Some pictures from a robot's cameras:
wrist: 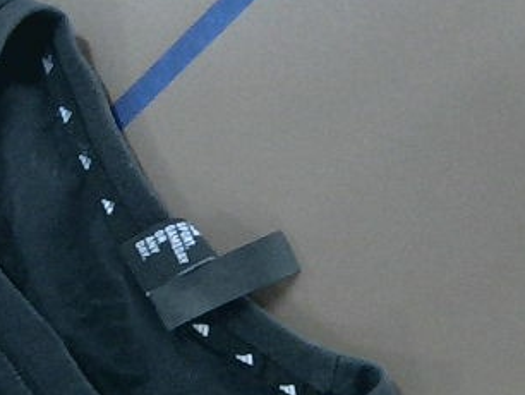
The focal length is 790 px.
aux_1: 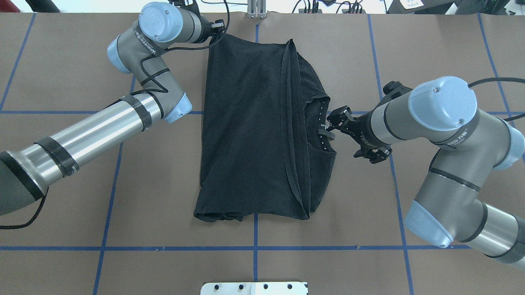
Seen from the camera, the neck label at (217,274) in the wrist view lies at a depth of 28.3 cm.
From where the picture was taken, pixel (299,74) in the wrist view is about 28.7 cm away.
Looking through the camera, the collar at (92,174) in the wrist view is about 29.4 cm away.
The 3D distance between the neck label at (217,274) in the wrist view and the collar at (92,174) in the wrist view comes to 6.1 cm.
